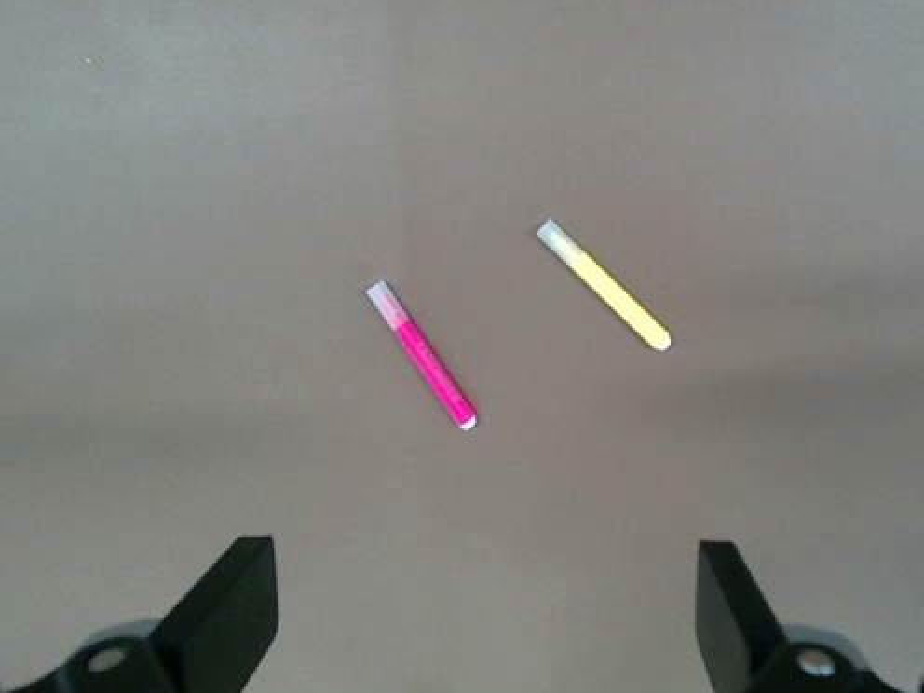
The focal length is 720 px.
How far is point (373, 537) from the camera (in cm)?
59.2
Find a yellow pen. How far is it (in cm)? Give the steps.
Position in the image: (602, 287)
Opposite edges: (542, 225), (667, 347)
Apparent size = √((667 − 542)² + (347 − 225)²) = 175 px
Actual size ≈ 13.4 cm
Depth = focal length × actual size / apparent size = 720 × 13.4 / 175 = 55.1 cm
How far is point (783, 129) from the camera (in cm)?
52.4
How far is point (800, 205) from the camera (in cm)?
53.6
